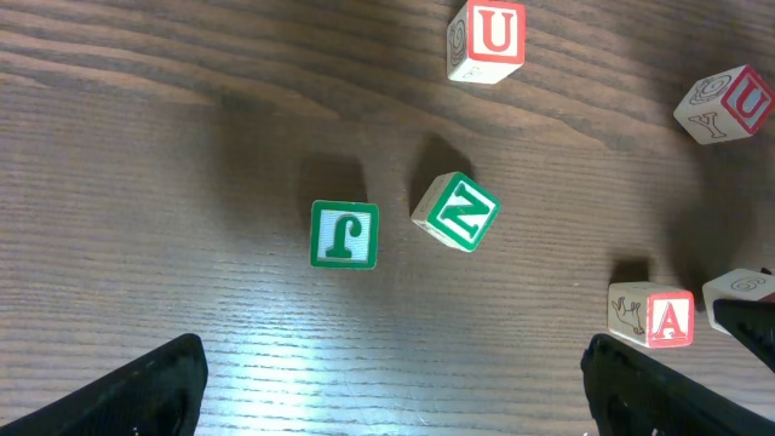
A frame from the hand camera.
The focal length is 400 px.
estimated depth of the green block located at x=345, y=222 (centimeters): 17.8
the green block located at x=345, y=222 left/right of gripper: left
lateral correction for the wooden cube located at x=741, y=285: right
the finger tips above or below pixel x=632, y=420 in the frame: above
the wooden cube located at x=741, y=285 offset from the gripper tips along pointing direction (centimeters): 11.5
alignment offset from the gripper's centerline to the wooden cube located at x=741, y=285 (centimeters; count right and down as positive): (20.4, 6.1)
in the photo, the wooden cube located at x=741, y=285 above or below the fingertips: above
